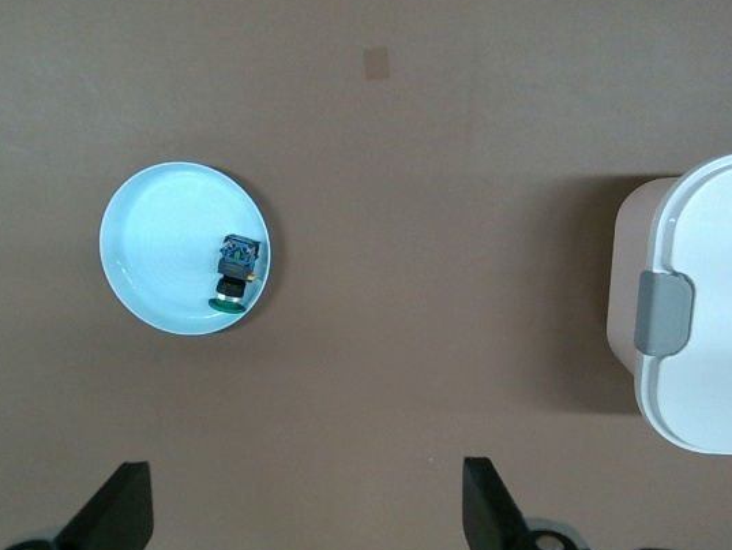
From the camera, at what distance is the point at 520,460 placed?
0.605m

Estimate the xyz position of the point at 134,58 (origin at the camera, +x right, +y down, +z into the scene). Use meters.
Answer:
(-0.238, -0.223, 0.527)

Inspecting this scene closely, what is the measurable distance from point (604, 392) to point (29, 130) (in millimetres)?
683

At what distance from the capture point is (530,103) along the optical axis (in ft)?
1.723

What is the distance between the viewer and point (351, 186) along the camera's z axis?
1.796 ft

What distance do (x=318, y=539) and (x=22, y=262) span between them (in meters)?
0.472

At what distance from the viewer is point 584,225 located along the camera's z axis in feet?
1.798

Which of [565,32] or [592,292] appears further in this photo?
[592,292]

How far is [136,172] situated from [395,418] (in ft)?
1.283

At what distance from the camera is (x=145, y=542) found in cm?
14.1

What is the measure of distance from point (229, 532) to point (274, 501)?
74 mm

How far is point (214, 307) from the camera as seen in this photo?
21.50 inches

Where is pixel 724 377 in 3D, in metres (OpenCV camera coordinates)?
(0.277, 0.079, 0.418)

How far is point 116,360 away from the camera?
0.596m

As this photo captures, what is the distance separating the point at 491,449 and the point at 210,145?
45.4 centimetres

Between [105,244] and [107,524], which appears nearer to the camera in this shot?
[107,524]

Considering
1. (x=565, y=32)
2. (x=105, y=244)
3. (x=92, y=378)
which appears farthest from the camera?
(x=92, y=378)

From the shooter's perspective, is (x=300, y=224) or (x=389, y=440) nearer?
(x=300, y=224)

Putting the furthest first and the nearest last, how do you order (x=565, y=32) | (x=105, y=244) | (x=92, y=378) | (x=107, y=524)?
(x=92, y=378) > (x=105, y=244) > (x=565, y=32) > (x=107, y=524)

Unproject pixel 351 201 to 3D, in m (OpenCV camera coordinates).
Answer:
(-0.016, -0.077, 0.551)

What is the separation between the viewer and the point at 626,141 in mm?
530

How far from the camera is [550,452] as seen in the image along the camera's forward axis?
0.601 metres

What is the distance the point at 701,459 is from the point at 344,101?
1.793 ft
